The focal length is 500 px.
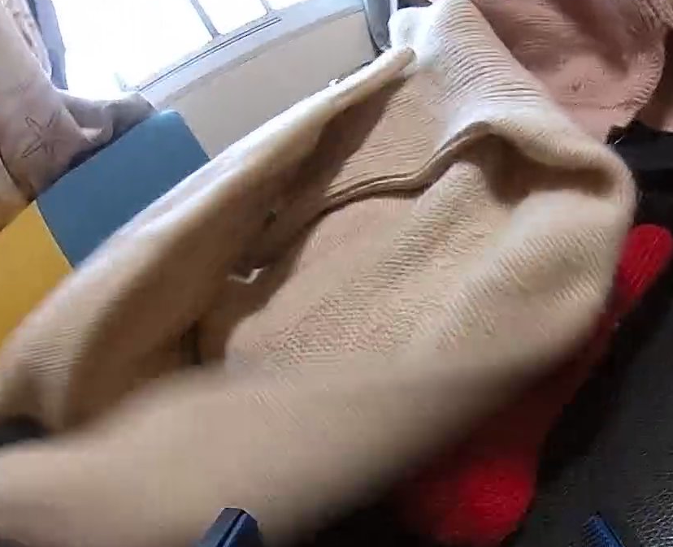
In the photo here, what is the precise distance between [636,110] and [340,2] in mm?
1555

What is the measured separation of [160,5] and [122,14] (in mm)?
122

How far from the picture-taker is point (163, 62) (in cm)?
137.5

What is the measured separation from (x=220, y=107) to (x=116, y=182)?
44.5 centimetres

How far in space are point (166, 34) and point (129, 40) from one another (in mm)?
114

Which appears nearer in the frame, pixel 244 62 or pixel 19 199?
pixel 19 199

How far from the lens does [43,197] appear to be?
1.03m

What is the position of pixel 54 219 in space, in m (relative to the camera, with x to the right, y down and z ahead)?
(-0.645, -0.154, 1.023)

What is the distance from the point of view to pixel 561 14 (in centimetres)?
25.9

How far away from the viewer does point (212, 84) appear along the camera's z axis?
138.4 cm

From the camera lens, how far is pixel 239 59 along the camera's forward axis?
1.42 m

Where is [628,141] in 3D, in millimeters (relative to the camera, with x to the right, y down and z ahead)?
(151, -79, 233)

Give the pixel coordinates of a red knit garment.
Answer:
(485,481)

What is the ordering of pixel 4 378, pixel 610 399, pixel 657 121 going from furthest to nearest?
pixel 657 121 → pixel 610 399 → pixel 4 378

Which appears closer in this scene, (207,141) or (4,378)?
(4,378)

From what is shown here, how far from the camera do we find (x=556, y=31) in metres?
0.26

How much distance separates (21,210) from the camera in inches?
42.71

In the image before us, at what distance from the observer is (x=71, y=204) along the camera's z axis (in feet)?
3.41
